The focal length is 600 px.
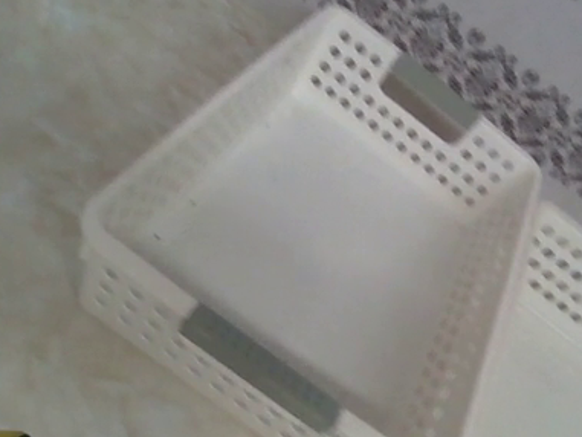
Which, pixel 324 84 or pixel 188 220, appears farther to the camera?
pixel 324 84

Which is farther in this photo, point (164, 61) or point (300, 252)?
point (164, 61)

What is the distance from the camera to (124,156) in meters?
0.399

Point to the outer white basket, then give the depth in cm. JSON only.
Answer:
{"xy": [315, 272], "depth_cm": 41.0}

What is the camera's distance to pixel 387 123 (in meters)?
0.490

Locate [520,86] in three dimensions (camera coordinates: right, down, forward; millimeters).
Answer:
(200, -115, 516)

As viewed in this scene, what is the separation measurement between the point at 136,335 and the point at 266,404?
2.92 inches

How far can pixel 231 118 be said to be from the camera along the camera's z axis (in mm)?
387

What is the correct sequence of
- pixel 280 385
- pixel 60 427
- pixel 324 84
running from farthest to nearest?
pixel 324 84 → pixel 60 427 → pixel 280 385

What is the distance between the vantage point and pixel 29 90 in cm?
39.8

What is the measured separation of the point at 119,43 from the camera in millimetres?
459

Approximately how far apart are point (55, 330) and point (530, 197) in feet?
1.066

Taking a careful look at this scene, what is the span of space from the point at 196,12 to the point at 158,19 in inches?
1.58

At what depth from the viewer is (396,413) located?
1.200 ft

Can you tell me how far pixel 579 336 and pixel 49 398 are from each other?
0.400m

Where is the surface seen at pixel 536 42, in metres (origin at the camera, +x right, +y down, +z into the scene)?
(0.203, -0.146, 0.488)

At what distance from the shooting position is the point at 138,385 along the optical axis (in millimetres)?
316

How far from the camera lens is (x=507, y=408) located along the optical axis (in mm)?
410
